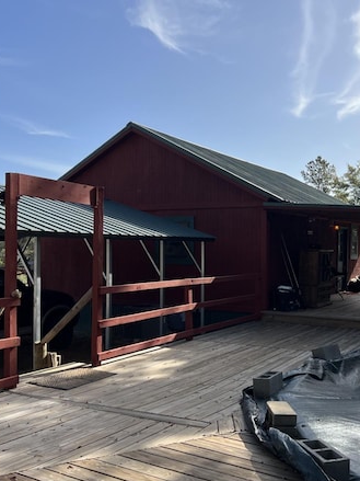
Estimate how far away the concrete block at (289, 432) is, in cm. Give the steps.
Edge pixels: (280, 427), (299, 440)
Real span: about 17.1 cm
Span in the image = sqrt((299 - 280)^2 + (440 - 427)^2) = 23 px
Focal length: about 450 px
Distance from the camera = focal length * real span / span in the image = 450 * 17.1 / 23 = 334.6 cm
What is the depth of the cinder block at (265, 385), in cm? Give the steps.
Edge pixels: (252, 385), (282, 385)
Real span: about 29.5 cm
Span in the image = 282 - 252 = 30 px
Distance from the camera = focal length * real span / span in the image = 450 * 29.5 / 30 = 442.5 cm
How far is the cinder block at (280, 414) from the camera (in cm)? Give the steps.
Edge pixels: (266, 414), (297, 414)
Real span: about 23.3 cm
Span in the image = 297 - 266 = 31 px
Distance from the camera = focal length * real span / span in the image = 450 * 23.3 / 31 = 338.2 cm
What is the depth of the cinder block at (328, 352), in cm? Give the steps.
Edge pixels: (312, 357), (340, 350)
Real span: about 36.5 cm
Span in the image = sqrt((340 - 312)^2 + (357 - 350)^2) = 29 px
Distance from the camera = focal length * real span / span in the image = 450 * 36.5 / 29 = 566.4 cm
